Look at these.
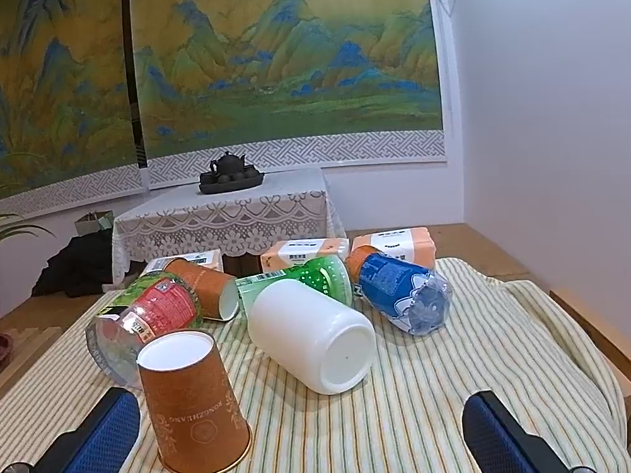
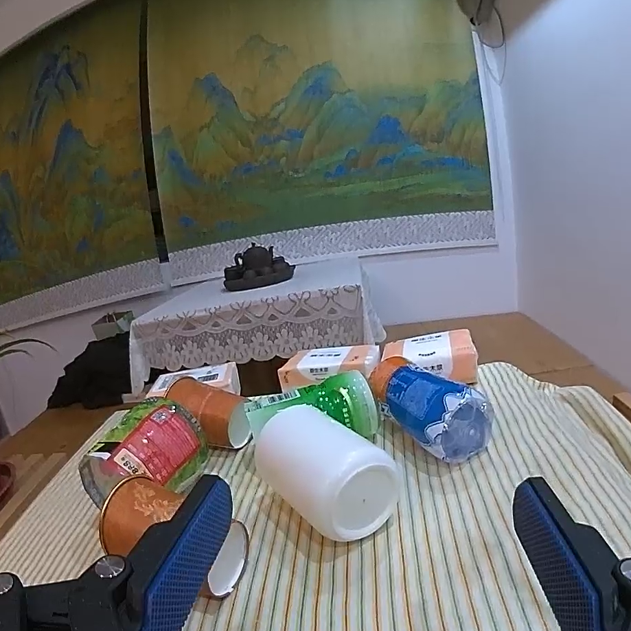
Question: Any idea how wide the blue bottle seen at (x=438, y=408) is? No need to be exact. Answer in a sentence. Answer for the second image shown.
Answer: The estimated width of the blue bottle seen at (x=438, y=408) is 6 cm.

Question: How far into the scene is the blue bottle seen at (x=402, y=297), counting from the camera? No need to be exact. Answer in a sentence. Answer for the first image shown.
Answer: Seen from the camera, the blue bottle seen at (x=402, y=297) lies at a depth of 36 cm.

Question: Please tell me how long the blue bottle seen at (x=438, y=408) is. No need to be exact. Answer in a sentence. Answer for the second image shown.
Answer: Tip to tip, the blue bottle seen at (x=438, y=408) measures about 10 cm.

